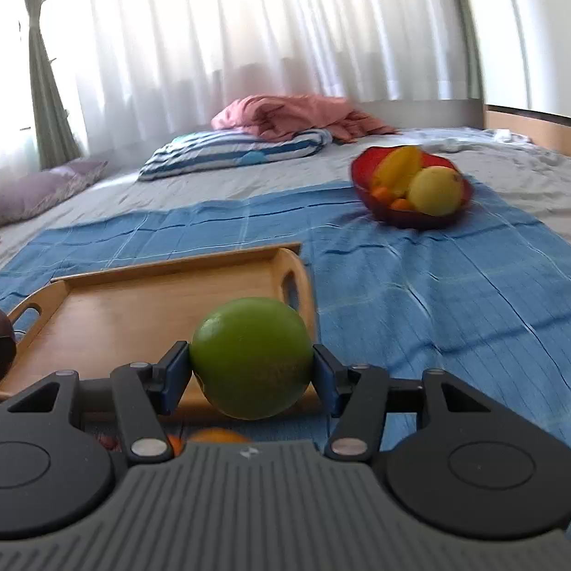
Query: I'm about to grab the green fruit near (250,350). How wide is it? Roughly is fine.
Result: Side to side, the width of the green fruit near (250,350) is about 4 cm.
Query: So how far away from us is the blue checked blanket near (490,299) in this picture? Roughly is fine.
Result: The depth of the blue checked blanket near (490,299) is 29 cm.
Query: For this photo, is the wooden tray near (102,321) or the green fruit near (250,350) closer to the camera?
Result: In the depth comparison of the wooden tray near (102,321) and the green fruit near (250,350), the closer one is the green fruit.
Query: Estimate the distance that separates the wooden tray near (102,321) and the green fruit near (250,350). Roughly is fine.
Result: The actual distance between the wooden tray near (102,321) and the green fruit near (250,350) is close to 32 cm.
